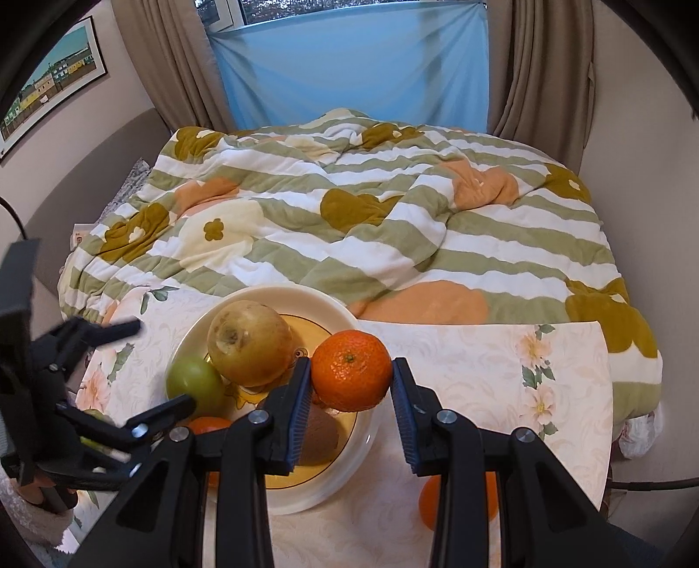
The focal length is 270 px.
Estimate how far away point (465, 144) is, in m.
0.761
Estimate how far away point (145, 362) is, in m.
0.256
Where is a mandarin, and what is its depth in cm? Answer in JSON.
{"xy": [351, 372], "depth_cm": 10.0}
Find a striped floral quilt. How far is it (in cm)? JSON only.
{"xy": [371, 227], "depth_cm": 49.8}
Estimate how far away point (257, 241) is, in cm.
62.2
